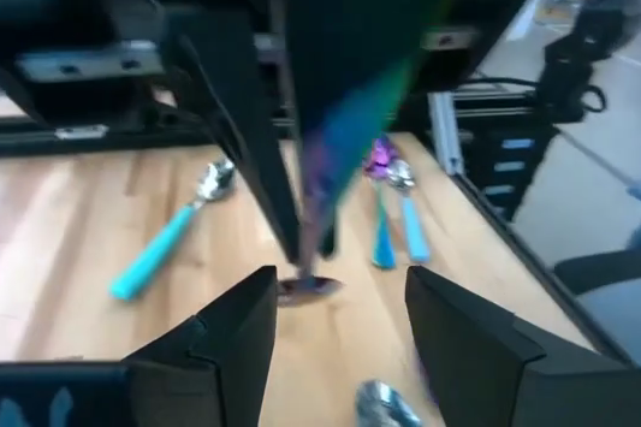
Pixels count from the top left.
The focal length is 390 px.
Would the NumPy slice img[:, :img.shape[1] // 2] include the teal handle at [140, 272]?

yes

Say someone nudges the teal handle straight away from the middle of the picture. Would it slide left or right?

left

